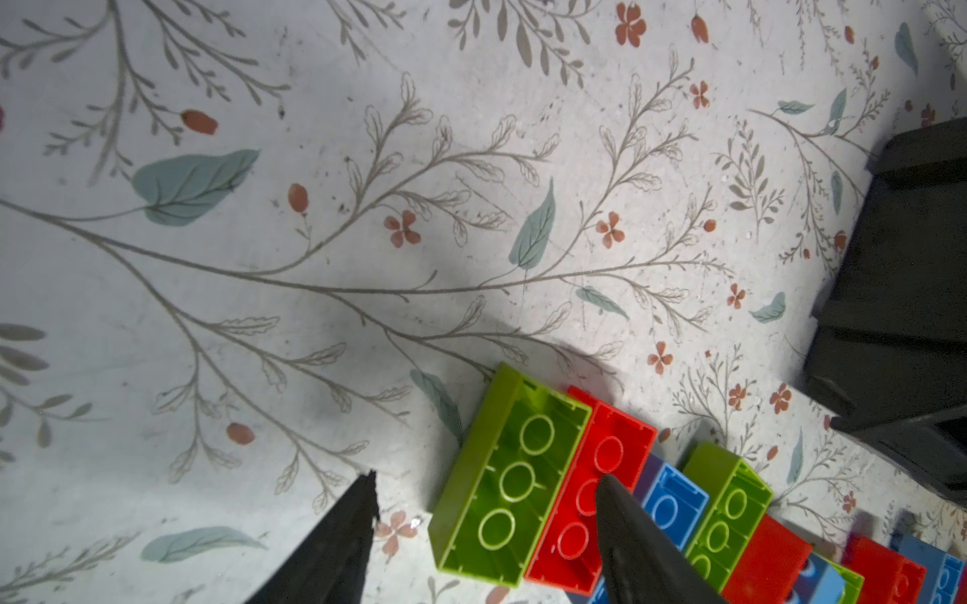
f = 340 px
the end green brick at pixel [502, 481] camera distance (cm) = 11.8
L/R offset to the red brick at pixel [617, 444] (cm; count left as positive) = -5.1
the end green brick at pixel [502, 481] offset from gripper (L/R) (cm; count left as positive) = -0.7
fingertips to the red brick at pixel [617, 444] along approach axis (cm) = 2.9
